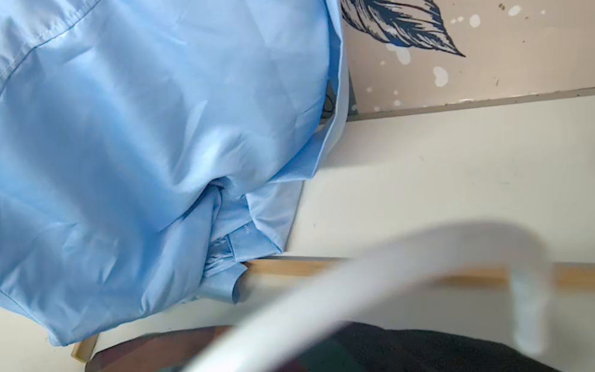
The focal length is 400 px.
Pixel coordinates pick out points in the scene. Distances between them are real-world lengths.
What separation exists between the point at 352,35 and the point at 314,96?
0.787ft

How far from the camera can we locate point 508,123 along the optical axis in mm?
556

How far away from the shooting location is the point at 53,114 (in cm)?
28.6

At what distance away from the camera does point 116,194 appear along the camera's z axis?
0.383 metres

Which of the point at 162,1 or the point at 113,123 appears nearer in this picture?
the point at 162,1

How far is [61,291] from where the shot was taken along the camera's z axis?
0.345m

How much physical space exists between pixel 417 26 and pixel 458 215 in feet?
0.764

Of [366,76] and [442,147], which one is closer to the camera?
[442,147]

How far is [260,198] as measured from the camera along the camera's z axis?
50.9 cm

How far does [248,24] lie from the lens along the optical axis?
30.9 centimetres

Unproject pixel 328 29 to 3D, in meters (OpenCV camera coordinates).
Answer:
(0.023, -0.125, 0.352)

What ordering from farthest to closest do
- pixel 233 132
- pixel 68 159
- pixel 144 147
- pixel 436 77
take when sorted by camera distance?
pixel 436 77, pixel 233 132, pixel 144 147, pixel 68 159

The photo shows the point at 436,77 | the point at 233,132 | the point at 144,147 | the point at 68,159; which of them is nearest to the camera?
the point at 68,159

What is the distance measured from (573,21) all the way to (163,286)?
53.7 cm

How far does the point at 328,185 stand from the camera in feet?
1.886

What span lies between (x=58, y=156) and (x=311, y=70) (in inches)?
9.05

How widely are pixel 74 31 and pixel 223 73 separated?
0.123 metres

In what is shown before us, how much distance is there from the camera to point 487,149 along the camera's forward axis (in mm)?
540

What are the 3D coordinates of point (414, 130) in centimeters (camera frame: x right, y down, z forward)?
(14.5, -7.2, 58.9)

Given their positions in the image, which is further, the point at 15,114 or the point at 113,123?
the point at 113,123

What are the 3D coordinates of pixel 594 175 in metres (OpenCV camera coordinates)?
(0.280, -0.013, 0.489)

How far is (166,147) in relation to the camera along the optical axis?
367 mm

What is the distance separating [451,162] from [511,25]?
0.169 m
